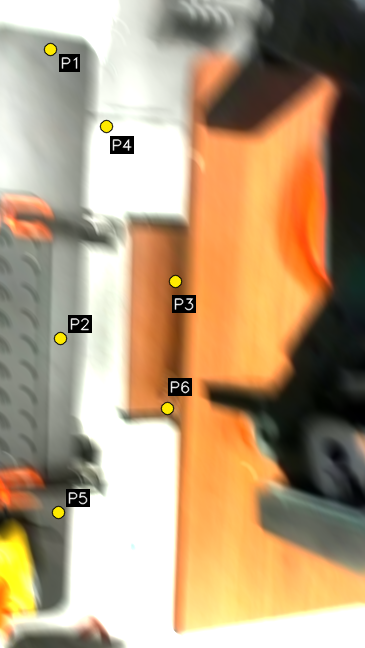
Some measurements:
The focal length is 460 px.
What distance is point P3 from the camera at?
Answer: Depth: 1186 mm.
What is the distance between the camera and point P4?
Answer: 1125 mm, roughly.
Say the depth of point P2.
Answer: That's 476 mm.
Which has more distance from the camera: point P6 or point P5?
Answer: It would be point P6.
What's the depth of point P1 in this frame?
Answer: 448 mm, roughly.
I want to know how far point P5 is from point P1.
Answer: Somewhere around 473 mm.
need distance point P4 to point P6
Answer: It's about 723 mm.
